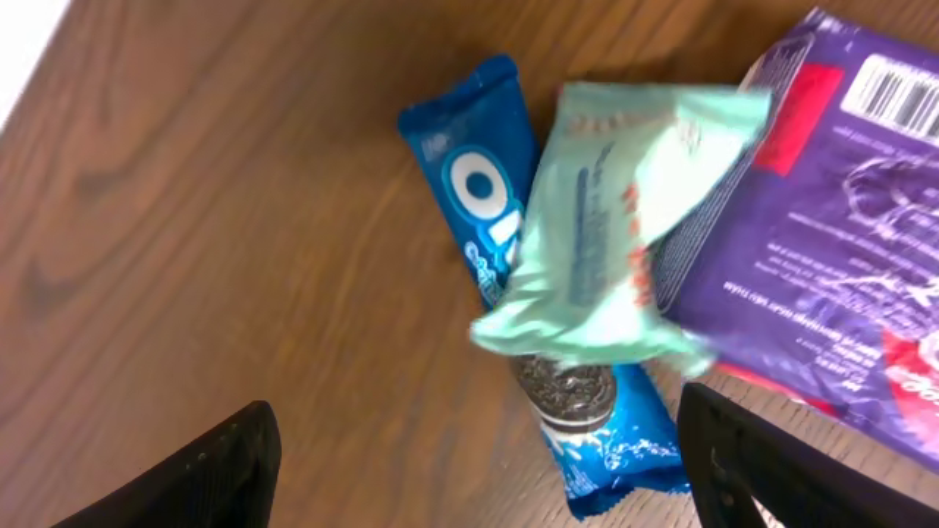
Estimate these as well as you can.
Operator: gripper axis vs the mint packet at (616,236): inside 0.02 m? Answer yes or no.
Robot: No.
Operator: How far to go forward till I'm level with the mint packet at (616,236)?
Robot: 82 mm.
